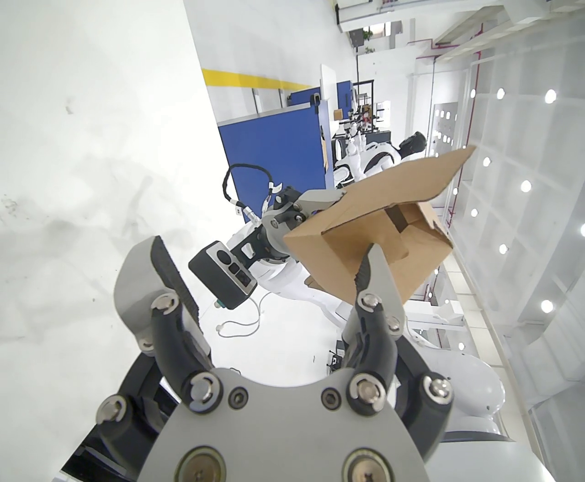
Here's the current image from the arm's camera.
Range to the surface at (305, 311)? Answer in centimeters. Roughly is fine. Say it as you would aloud. Answer: three hundred seventy-seven centimetres
Range to the surface at (139, 252)? Answer in centimeters. Roughly is fine. Say it as you would aloud. Answer: ten centimetres
Range to the surface at (521, 188)? Answer in centimeters. Roughly is fine. Say it as you would aloud. Answer: four hundred seventy centimetres
Range to the surface at (128, 160)? Answer in centimeters. Roughly is fine. Say it as you would aloud. Answer: thirty-two centimetres
Range to the surface at (449, 133)? Answer in centimeters. Roughly is fine. Say it as you would aloud. Answer: six hundred twenty-two centimetres
Range to the surface at (452, 61)? Answer in centimeters. Roughly is fine. Say it as you would aloud. Answer: five hundred sixty-six centimetres
Not the pixel distance, the real one: how far is the surface at (321, 129) from the surface at (449, 133)? Answer in centimeters. Roughly is fine. Say it as you would aloud. Answer: seven hundred sixty-two centimetres
